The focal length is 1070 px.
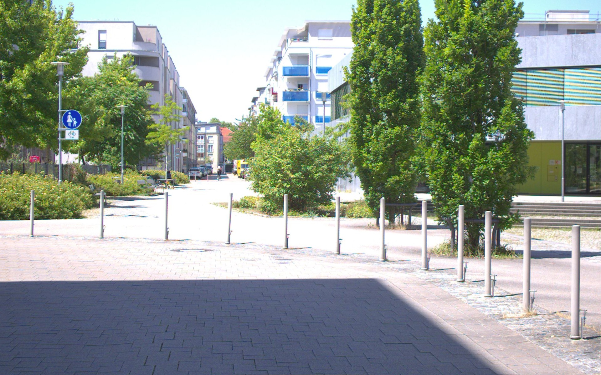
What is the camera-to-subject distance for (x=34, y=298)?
40.2ft

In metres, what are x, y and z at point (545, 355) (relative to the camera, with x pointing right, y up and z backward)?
(2.04, -1.41, -8.85)

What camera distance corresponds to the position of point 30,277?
48.6 ft

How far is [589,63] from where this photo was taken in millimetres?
54428

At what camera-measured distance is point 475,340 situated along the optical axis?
9.43 m

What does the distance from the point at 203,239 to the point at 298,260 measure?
469 cm

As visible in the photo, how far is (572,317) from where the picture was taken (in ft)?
35.2

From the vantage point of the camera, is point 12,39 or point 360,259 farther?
point 12,39

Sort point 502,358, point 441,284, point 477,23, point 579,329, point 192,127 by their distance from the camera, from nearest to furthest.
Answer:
point 502,358 < point 579,329 < point 441,284 < point 477,23 < point 192,127

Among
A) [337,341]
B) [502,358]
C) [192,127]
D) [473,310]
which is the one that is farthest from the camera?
[192,127]

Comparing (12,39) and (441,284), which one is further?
(12,39)

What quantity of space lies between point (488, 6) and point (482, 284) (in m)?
6.01

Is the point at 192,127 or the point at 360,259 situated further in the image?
the point at 192,127

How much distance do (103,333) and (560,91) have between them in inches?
1909

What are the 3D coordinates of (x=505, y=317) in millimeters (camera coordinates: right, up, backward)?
(2104, -1348, -10898)

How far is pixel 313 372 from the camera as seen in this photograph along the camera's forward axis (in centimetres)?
798

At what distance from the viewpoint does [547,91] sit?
55469 mm

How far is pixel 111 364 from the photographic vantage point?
8.10 m

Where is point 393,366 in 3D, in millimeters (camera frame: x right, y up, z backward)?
(727, -1387, -8203)

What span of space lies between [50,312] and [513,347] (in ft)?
15.8

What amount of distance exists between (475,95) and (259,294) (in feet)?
20.7

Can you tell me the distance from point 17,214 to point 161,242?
9.72 m

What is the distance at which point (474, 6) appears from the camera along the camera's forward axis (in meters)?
17.5
